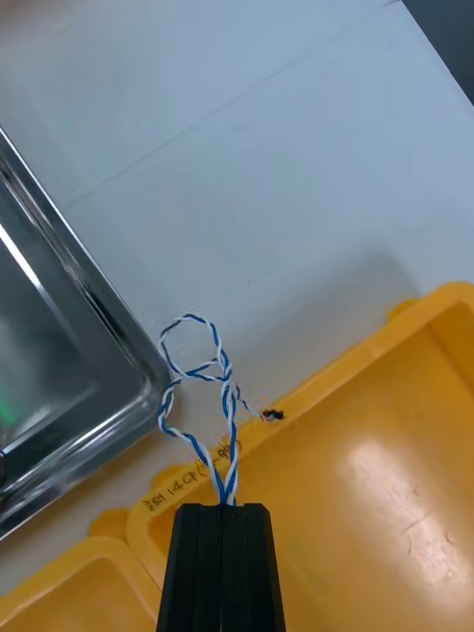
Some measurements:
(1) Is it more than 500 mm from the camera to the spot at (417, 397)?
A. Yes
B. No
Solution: B
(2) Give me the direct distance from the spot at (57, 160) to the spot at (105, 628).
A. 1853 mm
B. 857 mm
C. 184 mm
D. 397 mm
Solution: D
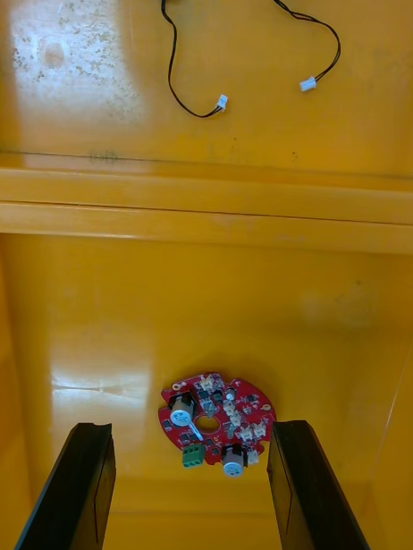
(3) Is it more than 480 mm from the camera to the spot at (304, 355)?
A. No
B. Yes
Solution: A
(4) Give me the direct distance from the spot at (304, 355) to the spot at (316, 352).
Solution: 10 mm
